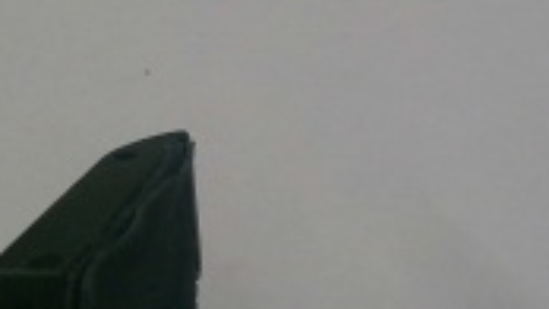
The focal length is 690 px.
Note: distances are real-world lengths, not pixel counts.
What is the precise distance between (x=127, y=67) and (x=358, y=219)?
3.48 inches

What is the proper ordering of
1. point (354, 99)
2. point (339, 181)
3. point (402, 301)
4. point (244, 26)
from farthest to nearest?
point (244, 26), point (354, 99), point (339, 181), point (402, 301)

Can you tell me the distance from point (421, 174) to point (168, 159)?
12.6 cm

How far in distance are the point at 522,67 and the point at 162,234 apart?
0.20 metres

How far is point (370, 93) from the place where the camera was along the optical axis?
0.23 metres

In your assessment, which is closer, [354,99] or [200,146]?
[200,146]

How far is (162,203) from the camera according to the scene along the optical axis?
8.3 centimetres

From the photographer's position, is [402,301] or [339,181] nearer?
[402,301]

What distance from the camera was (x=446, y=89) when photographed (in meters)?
0.23

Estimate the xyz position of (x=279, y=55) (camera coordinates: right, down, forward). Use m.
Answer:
(0.003, -0.034, 0.234)

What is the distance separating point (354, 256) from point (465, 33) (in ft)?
0.39

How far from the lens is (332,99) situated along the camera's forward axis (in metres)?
0.22

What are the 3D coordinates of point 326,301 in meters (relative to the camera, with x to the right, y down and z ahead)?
(0.013, 0.036, 0.170)

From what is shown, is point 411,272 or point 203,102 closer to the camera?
point 411,272

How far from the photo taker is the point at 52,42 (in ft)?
0.74

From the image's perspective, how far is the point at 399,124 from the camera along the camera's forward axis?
21.7 centimetres

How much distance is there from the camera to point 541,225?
7.58 inches

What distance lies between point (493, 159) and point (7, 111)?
14.4 cm

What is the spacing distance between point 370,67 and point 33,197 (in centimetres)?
11.4

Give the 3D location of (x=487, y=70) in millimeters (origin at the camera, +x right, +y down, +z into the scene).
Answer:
(78, -31, 242)

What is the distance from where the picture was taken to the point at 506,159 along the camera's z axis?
8.29 inches

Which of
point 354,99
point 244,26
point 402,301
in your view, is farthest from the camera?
point 244,26

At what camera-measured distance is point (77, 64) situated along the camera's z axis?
0.22 m
